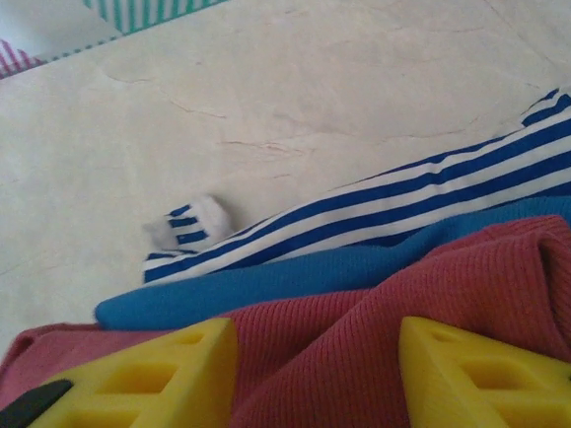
In the wrist view, how should the gripper be shifted to sit in line with the red cloth @ (520,284)? In cm, please.
4.1 cm right / 2.2 cm up

